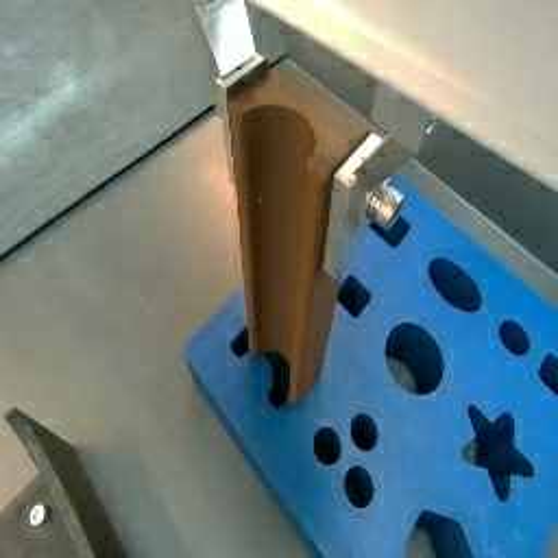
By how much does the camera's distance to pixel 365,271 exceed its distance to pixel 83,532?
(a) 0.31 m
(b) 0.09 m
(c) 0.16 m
(b) 0.09 m

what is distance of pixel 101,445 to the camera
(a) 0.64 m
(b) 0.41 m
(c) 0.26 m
(c) 0.26 m

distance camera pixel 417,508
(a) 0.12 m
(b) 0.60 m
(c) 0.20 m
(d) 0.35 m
(c) 0.20 m

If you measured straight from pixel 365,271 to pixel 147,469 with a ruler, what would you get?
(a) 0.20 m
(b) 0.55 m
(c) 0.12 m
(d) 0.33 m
(a) 0.20 m

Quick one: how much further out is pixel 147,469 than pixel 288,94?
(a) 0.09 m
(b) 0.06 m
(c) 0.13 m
(c) 0.13 m

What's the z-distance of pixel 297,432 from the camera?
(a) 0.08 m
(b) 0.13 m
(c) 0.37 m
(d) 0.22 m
(d) 0.22 m

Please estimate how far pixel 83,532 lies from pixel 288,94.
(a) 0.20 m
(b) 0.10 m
(a) 0.20 m

